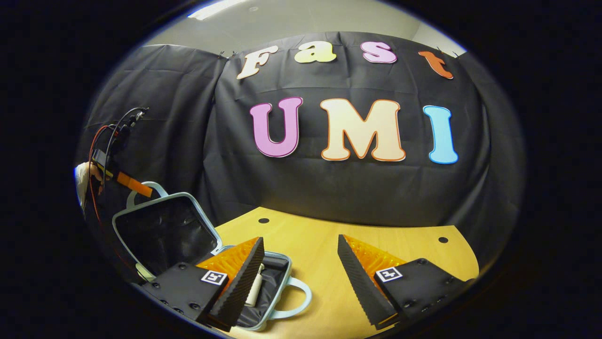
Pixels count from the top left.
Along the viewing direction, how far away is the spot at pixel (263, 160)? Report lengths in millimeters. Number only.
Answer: 773
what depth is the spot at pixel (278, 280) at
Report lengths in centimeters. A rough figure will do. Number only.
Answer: 30
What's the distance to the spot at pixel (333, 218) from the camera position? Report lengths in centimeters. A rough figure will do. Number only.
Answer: 71
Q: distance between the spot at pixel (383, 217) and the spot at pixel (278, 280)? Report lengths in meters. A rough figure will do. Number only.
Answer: 0.55
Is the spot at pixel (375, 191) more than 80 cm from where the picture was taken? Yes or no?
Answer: No.
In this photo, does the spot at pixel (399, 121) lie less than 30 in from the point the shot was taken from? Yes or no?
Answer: Yes.
